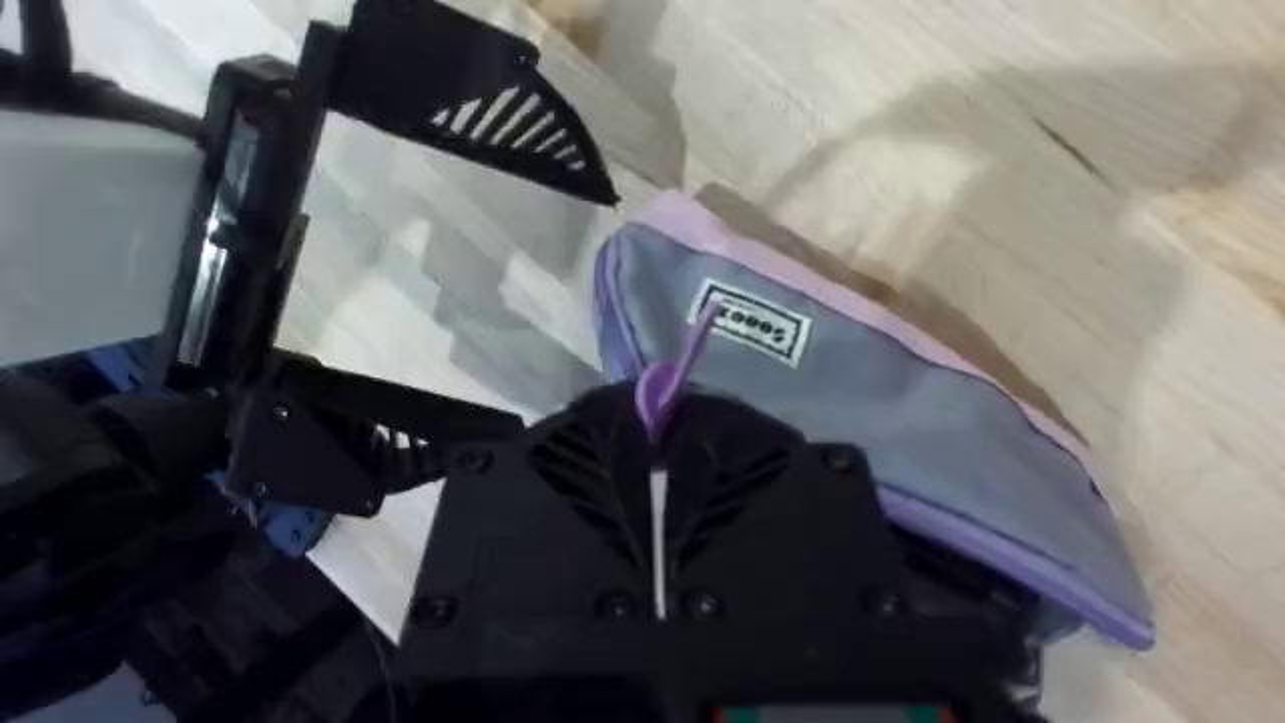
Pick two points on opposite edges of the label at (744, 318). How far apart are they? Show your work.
True span ≈ 4.0 cm
Edges: (696, 297), (805, 344)
Span in pixels = sqrt((805 - 696)^2 + (344 - 297)^2) = 119 px
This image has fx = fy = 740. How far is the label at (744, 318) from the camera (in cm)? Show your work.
Distance = focal length * true span / span in pixels = 740 * 4.0 / 119 = 24.9 cm
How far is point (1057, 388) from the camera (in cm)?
29.4
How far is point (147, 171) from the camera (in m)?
0.184
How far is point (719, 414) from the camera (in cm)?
16.3
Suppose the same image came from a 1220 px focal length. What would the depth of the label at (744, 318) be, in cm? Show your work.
Distance = focal length * true span / span in pixels = 1220 * 4.0 / 119 = 41.0 cm
